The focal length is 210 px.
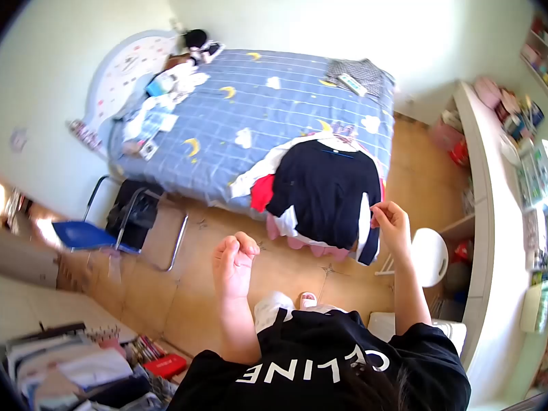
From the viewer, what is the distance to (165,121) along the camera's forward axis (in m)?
1.361

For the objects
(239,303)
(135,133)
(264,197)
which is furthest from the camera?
(135,133)

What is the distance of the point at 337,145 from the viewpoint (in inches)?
44.18

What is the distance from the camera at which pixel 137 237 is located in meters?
1.166

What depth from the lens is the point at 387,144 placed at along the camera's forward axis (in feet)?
3.755

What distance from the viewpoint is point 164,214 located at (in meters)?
1.610

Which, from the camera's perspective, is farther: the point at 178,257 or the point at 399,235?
the point at 178,257

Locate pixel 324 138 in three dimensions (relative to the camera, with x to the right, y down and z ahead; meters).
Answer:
(0.292, -0.387, 1.150)

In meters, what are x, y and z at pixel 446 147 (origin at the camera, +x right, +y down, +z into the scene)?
(1.788, -0.610, 1.582)

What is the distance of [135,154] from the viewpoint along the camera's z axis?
1263 mm

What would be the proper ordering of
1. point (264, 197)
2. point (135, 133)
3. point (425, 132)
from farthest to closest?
point (425, 132), point (135, 133), point (264, 197)

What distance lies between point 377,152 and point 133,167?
64.42 inches

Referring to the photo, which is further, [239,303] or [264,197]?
[264,197]

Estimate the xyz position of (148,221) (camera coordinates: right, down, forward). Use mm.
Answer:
(-801, 97, 1175)

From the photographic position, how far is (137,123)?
4.160 ft

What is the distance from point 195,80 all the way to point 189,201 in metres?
1.070

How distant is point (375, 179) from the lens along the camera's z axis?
40.64 inches

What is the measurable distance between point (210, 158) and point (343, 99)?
0.968 meters

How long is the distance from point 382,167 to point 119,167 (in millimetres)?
1818

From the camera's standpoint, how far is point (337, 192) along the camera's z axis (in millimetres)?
1013

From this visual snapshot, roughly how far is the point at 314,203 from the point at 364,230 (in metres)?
0.276

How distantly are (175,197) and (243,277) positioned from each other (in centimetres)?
154.8
